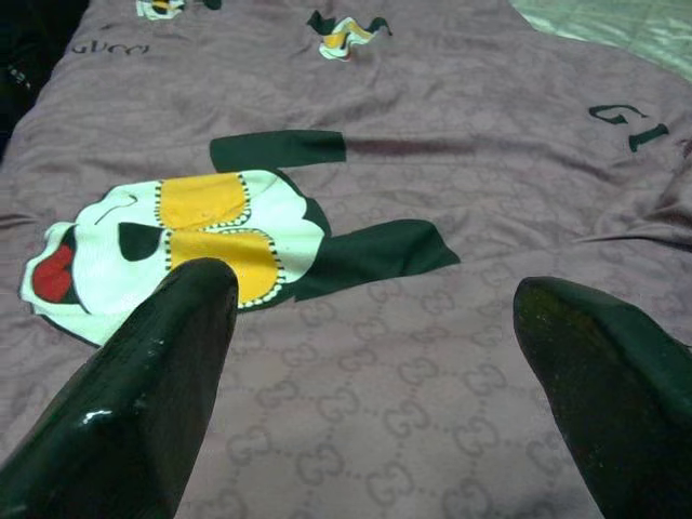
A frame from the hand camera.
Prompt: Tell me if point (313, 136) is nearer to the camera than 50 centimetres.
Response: yes

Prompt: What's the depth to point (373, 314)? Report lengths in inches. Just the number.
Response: 8.1

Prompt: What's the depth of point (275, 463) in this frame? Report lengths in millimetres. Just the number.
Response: 148

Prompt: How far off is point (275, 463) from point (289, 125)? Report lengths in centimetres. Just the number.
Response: 30.2

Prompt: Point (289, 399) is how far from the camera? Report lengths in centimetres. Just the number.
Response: 16.7

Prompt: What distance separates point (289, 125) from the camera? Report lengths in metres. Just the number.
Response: 0.386

